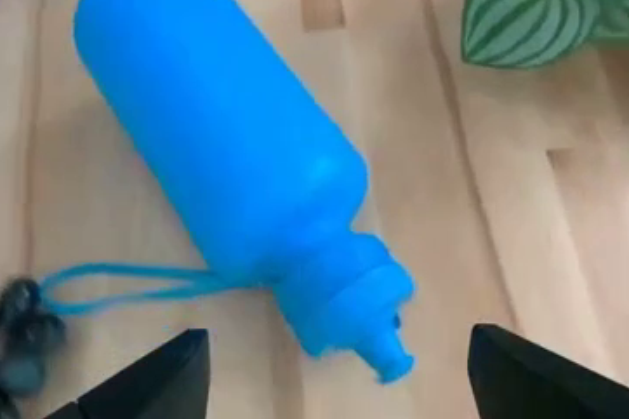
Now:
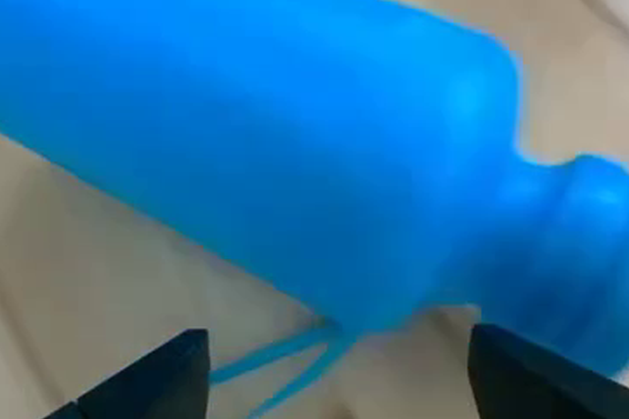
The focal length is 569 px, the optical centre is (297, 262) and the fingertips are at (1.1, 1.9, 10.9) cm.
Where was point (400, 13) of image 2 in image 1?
[315, 124]
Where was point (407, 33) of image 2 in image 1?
[308, 135]
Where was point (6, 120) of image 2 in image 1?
[97, 72]
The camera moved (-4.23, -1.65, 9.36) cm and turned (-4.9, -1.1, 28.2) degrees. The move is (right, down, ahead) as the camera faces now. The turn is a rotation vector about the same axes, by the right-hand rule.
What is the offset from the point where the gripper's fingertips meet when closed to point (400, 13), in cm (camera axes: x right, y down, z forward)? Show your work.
Match in image 1: (315, 124)
Lens distortion: small
With the camera's turn undone = (315, 124) rotated by (4.9, 1.1, -28.2) degrees = (245, 79)
Parallax in x = 245 - 400 = -155 px
Pixels from centre = 245 - 297 = -52 px
Depth = (focal length * move right - pixels from centre * move ahead) / parallax = (569 * (-4.23) - (-52) * 9.36) / (-155) = (-2406.87 - (-486.72)) / (-155) = -1920.15 / (-155) = 12.4 cm
Right of the camera = (x - centre x) * depth / focal length = (400 - 297) * 12.4 / 569 = 2.2 cm
Down from the camera = (y - centre y) * depth / focal length = (13 - 262) * 12.4 / 569 = -5.4 cm
Offset = (right, down, depth) - fingertips = (2.2, -5.4, 12.4) - (1.1, 1.9, 10.9) = (1.1, -7.3, 1.5) cm
Between the fingers? no
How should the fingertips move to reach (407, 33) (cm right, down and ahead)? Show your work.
Match in image 1: (308, 135)
Lens distortion: small
With the camera's turn undone = (308, 135) rotated by (4.9, 1.1, -28.2) degrees = (244, 92)
Parallax in x = 244 - 407 = -163 px
Pixels from centre = 244 - 297 = -53 px
Depth = (focal length * move right - pixels from centre * move ahead) / parallax = (569 * (-4.23) - (-53) * 9.36) / (-163) = (-2406.87 - (-496.08)) / (-163) = -1910.79 / (-163) = 11.7 cm
Right of the camera = (x - centre x) * depth / focal length = (407 - 297) * 11.7 / 569 = 2.3 cm
Down from the camera = (y - centre y) * depth / focal length = (33 - 262) * 11.7 / 569 = -4.7 cm
Offset = (right, down, depth) - fingertips = (2.3, -4.7, 11.7) - (1.1, 1.9, 10.9) = (1.2, -6.6, 0.8) cm
Between the fingers? no
